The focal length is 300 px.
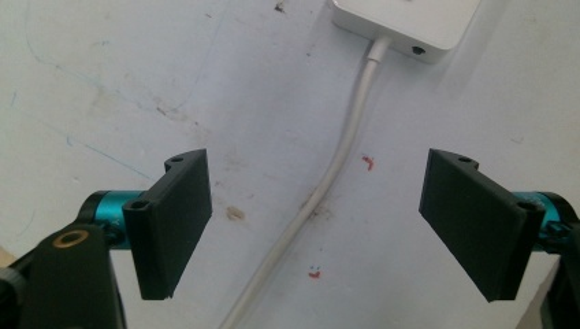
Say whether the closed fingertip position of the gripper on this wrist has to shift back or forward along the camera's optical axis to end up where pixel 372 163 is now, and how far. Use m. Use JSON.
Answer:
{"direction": "forward", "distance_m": 0.106}

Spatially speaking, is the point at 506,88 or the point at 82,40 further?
the point at 82,40

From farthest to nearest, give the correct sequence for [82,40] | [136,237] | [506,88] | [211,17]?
[82,40]
[211,17]
[506,88]
[136,237]

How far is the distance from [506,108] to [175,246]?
0.227m

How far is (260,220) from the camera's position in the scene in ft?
0.772

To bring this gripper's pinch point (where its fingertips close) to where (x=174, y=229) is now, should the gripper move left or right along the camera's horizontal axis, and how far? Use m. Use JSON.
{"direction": "left", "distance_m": 0.042}

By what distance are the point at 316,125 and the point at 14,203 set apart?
0.291 meters

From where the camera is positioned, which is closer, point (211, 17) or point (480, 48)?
point (480, 48)

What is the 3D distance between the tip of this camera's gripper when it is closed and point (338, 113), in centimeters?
12.1

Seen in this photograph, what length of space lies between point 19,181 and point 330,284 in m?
0.296

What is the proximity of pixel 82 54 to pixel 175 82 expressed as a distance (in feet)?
0.304

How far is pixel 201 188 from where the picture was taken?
0.111 metres

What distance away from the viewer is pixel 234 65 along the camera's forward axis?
0.767ft

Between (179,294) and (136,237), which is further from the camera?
(179,294)

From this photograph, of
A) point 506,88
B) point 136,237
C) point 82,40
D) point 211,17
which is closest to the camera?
point 136,237

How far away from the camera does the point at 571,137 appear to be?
0.199 m

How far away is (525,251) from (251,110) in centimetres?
19.5

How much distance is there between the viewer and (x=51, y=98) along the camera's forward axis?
0.264 m

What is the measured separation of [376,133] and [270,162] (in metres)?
0.083

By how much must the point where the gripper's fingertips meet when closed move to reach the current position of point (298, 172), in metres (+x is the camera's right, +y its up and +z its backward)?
(-0.003, 0.002, -0.115)

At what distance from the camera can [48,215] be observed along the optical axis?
0.886ft

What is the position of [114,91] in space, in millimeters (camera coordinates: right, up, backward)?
(-151, 63, -253)

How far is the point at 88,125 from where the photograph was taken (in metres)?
0.259

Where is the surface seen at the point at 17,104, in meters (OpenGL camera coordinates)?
(-0.251, 0.055, -0.271)

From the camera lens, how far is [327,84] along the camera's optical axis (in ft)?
0.730

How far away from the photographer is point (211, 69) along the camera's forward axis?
0.237 metres

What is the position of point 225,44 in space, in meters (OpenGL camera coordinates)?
(-0.052, 0.095, -0.235)
